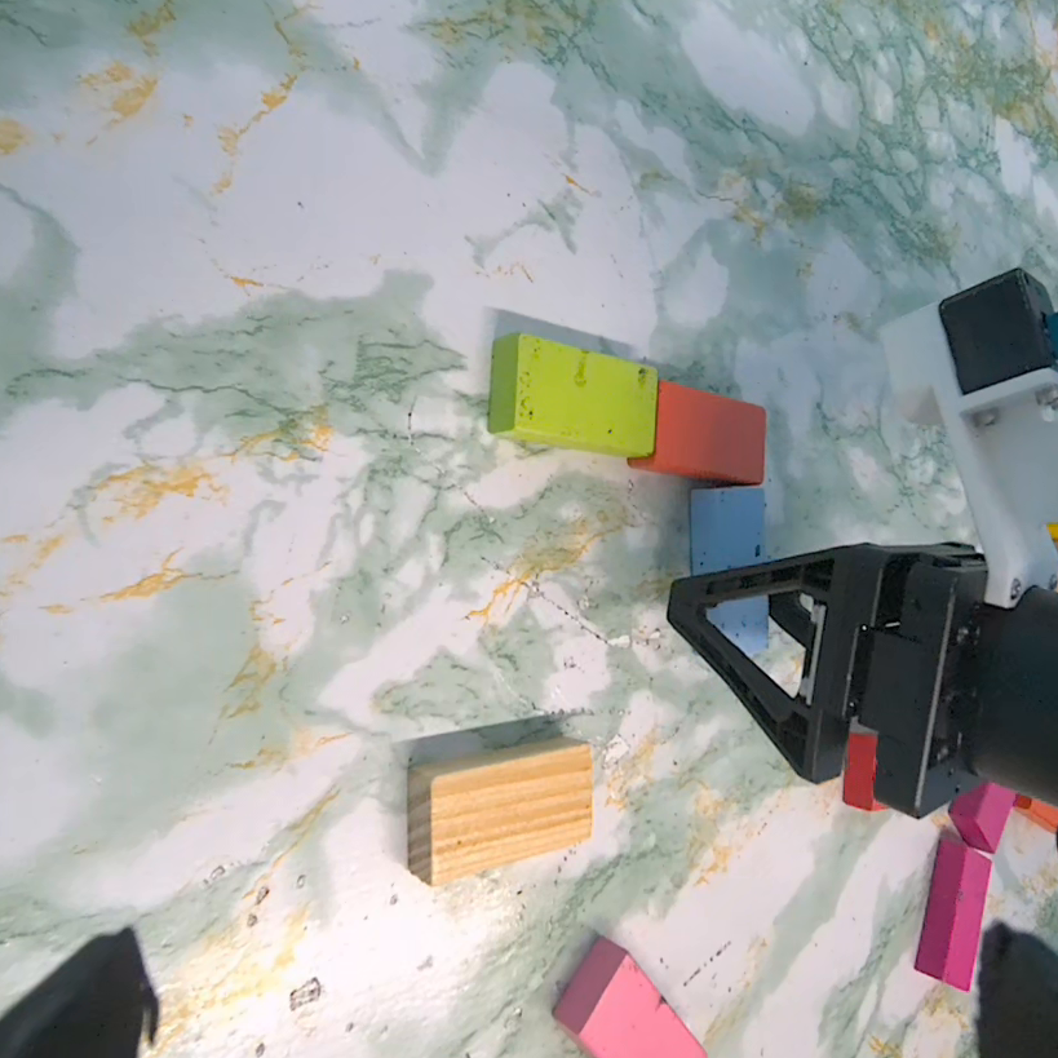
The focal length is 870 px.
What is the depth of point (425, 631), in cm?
26.4
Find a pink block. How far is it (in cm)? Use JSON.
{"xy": [611, 1008], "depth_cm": 28.5}
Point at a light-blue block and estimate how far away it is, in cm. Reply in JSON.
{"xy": [724, 508], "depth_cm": 32.7}
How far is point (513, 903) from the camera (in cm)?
28.1
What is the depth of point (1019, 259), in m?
0.520
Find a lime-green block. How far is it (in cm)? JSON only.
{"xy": [576, 399], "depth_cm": 28.4}
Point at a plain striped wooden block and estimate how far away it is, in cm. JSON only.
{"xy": [499, 809], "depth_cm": 26.2}
